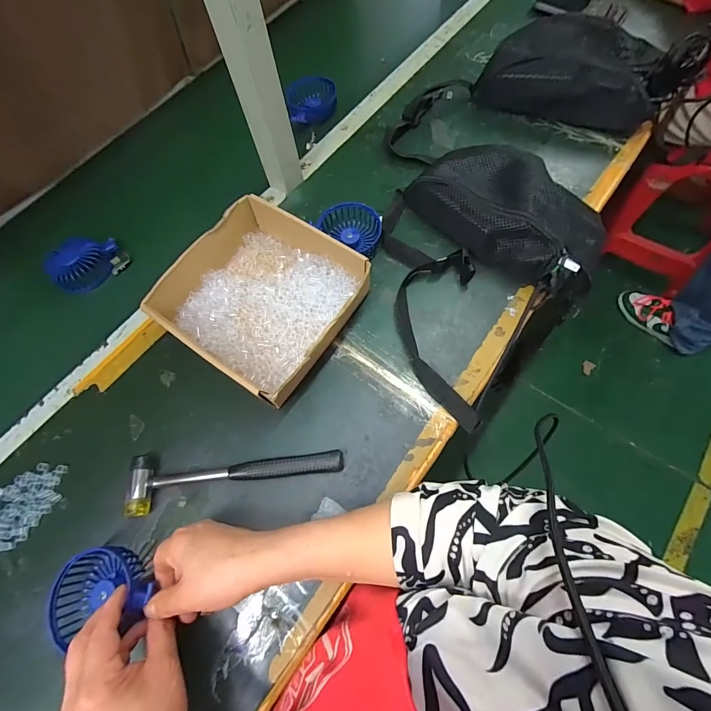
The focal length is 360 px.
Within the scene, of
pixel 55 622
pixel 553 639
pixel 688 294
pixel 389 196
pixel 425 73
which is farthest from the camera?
pixel 688 294

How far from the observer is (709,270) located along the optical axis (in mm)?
931

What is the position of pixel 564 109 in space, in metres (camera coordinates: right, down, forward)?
(0.324, -0.382, 0.557)

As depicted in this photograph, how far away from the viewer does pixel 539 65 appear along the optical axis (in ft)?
1.733

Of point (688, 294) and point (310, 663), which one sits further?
point (688, 294)

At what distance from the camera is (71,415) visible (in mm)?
443

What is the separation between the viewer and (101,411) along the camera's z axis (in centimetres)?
43.8

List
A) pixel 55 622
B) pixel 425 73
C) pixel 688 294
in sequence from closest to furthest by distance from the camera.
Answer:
pixel 55 622
pixel 425 73
pixel 688 294

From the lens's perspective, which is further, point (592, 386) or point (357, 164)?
point (592, 386)

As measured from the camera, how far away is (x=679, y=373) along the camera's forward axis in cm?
108.2

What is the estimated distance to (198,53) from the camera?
660mm

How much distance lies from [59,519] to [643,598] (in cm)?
52.1

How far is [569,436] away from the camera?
41.38 inches

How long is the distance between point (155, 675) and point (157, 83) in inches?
34.68

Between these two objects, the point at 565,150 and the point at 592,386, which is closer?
the point at 565,150

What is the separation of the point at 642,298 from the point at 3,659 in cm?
151.9

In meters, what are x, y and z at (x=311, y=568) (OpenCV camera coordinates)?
(-0.037, 0.180, 0.304)

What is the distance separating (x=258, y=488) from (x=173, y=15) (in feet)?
2.492

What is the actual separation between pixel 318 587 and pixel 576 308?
115.8 cm

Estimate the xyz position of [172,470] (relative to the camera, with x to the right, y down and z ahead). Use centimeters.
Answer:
(-20.8, 13.1, 40.9)

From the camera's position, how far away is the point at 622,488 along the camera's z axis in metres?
0.971

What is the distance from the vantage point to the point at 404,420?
42.9cm

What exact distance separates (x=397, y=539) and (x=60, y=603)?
0.334 meters
